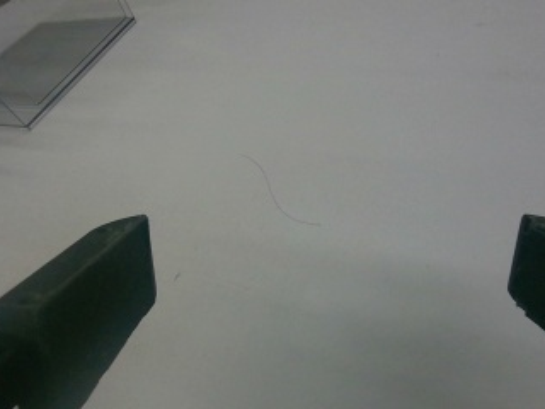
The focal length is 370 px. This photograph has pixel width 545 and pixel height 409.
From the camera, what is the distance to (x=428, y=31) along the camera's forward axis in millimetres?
295

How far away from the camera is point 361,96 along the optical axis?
264 millimetres

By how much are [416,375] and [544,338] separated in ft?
0.176

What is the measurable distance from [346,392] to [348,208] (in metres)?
0.094

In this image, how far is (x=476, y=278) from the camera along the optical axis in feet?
0.535

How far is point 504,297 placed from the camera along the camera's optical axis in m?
0.155

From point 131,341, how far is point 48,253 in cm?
9.7

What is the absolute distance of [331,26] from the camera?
0.336 m

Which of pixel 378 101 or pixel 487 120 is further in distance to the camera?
pixel 378 101

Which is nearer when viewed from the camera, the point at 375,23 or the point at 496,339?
the point at 496,339

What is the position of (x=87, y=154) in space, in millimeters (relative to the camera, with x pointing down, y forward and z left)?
(-40, 299, 144)

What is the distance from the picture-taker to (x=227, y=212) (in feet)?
0.739

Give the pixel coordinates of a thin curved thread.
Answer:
[275, 195]

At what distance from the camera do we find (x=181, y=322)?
0.187m

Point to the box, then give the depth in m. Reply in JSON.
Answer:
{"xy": [29, 58], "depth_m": 0.384}

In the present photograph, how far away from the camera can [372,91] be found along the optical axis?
264 mm

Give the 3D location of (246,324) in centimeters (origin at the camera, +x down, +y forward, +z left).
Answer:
(5.7, 17.7, 1.2)

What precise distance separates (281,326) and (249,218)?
0.069m

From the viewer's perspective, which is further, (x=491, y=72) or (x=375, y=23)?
(x=375, y=23)
